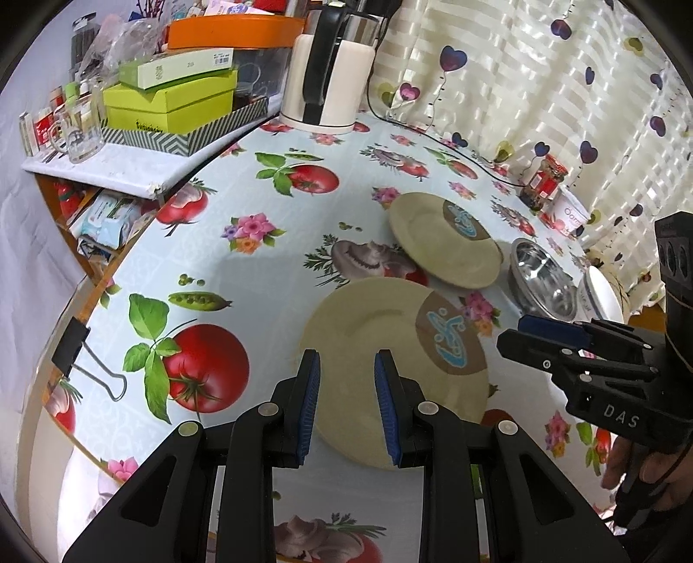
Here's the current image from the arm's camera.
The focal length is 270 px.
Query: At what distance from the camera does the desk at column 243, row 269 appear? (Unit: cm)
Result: 21.6cm
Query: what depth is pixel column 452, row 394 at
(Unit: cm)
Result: 18.1cm
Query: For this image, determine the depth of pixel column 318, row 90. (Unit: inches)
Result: 11.6in
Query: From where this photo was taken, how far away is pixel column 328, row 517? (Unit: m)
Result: 0.125m
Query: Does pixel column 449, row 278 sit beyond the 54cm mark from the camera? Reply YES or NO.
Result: NO
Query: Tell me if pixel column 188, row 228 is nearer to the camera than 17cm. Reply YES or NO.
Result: NO
